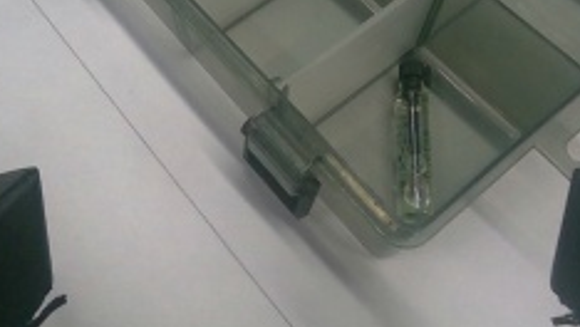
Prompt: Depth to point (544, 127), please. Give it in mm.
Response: It's about 133 mm away.

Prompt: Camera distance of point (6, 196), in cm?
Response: That's 7.7 cm.

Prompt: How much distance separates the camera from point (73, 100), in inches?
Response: The depth is 7.1 in.

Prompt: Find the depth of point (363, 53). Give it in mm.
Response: Around 156 mm.

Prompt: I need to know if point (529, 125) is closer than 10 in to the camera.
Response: Yes

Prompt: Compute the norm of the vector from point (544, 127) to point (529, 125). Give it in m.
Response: About 0.039 m apart.

